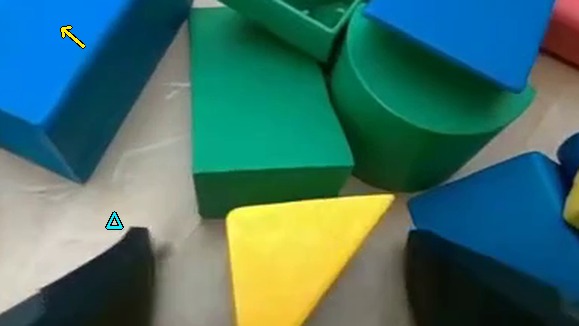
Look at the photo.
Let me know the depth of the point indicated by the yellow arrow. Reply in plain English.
The camera sees the point indicated by the yellow arrow at a depth of 9.2 cm.
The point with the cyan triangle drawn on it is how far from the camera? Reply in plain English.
In this image, the depth of the point with the cyan triangle drawn on it is roughly 10.7 cm.
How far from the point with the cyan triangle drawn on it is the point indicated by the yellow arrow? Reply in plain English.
The segment joining the point indicated by the yellow arrow and the point with the cyan triangle drawn on it has a length of 4.2 cm.
